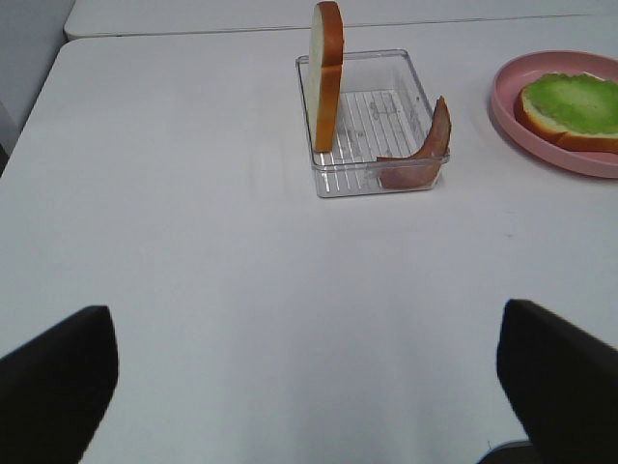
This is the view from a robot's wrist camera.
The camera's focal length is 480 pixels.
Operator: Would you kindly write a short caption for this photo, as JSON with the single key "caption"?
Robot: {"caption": "A white table with a slice of bread standing in a small wire rack and a pink plate of food nearby"}
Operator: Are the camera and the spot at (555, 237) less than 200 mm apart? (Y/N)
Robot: N
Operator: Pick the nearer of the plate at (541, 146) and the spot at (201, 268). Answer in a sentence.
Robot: That would be the spot at (201, 268).
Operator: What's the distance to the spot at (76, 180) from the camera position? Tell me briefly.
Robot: Close to 503 mm.
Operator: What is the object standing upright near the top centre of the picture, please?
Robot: It is a slice of bread.
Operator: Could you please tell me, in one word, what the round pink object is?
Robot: Plate
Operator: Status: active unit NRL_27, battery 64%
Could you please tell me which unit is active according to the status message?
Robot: The active unit is NRL_27.
